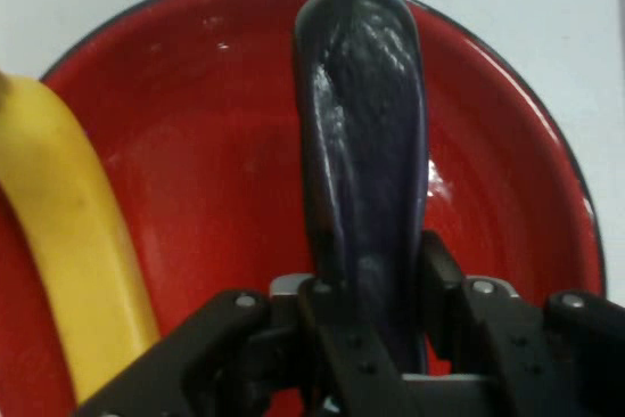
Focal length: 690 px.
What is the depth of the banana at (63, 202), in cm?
24.6
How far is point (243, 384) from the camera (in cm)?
13.3
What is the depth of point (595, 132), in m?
0.30
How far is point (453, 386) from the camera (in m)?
0.11
